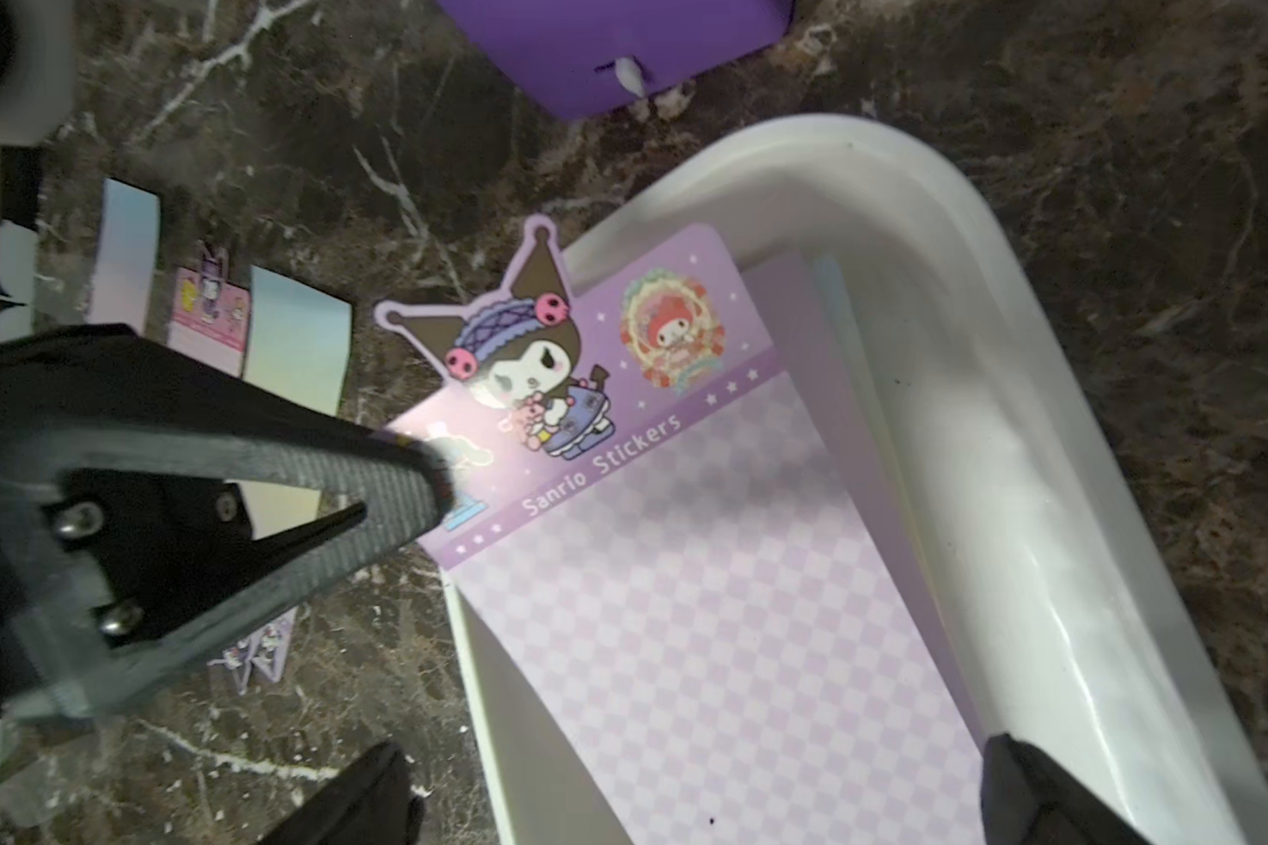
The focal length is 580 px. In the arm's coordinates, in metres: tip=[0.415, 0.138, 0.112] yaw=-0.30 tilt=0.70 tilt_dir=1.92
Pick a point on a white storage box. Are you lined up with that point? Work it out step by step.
White storage box: at (906, 163)
Spot straight below the gripper: (801, 666)
Gap right in the image ≈ 0.031 m
Gap up in the image ≈ 0.103 m
Image right, in the arm's axes = (cos(yaw), sin(yaw)) = (cos(-0.30), sin(-0.30)) = (0.955, -0.296)
Image up, in the arm's axes = (-sin(yaw), cos(yaw)) = (0.296, 0.955)
Move = gap right · image right + gap up · image up = 0.031 · (0.955, -0.296) + 0.103 · (0.296, 0.955) = (0.060, 0.089) m
New position = tip + move = (0.415, 0.138) + (0.060, 0.089) = (0.475, 0.227) m
Distance to move = √(0.060² + 0.089²) = 0.107 m
Lined up (within 0.02 m)? 0.107 ≥ 0.02, so no
